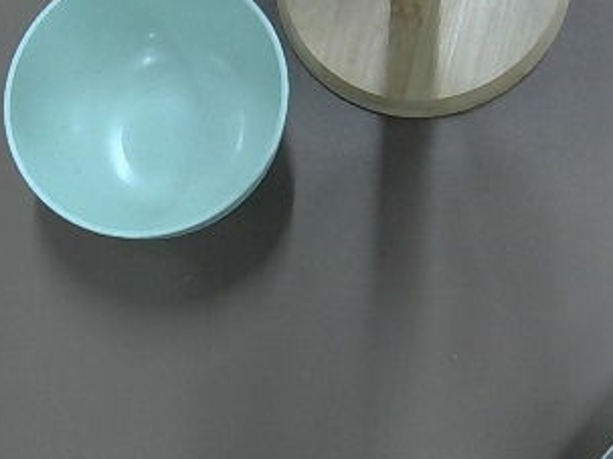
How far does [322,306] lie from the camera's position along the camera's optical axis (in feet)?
1.526

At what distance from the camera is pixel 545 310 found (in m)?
0.451

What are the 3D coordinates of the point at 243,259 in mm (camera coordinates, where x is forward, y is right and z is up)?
(475, -32, -16)

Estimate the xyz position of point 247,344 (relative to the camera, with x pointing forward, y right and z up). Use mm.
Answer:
(465, -29, -58)

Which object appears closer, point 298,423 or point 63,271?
point 298,423

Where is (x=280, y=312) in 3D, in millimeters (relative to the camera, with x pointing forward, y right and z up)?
(467, -13, -42)

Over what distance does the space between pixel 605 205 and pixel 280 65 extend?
17.2cm

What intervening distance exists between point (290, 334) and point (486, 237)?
108 mm

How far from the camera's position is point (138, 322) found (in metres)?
0.474

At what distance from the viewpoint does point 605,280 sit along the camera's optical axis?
17.77 inches

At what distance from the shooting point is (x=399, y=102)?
475 mm

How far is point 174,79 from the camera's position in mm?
492

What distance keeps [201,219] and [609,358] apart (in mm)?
204

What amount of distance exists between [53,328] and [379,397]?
0.170 meters

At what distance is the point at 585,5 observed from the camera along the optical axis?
0.485 metres

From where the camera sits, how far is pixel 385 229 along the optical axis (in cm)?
47.0

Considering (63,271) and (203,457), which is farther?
(63,271)

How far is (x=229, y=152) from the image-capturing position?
18.84 inches

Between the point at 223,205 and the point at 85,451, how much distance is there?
14.7cm

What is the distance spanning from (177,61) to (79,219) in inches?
4.26
